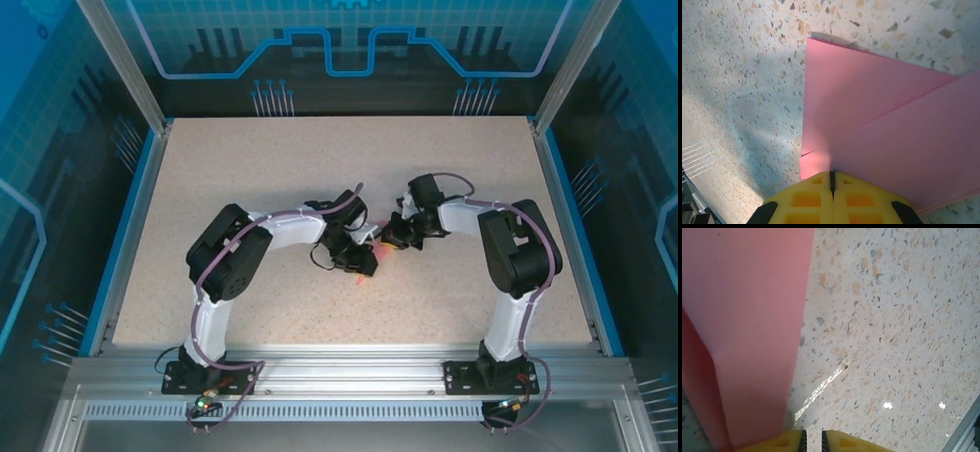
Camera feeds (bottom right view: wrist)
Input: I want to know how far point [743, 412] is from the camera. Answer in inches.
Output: approximately 2.8 in
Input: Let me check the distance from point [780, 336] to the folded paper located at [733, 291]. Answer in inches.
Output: approximately 0.7 in
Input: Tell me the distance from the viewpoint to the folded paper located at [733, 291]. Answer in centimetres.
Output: approximately 6.0 cm
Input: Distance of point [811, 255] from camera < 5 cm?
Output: no
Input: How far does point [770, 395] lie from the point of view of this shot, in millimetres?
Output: approximately 75 mm
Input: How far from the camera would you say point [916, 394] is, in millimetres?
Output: approximately 158 mm
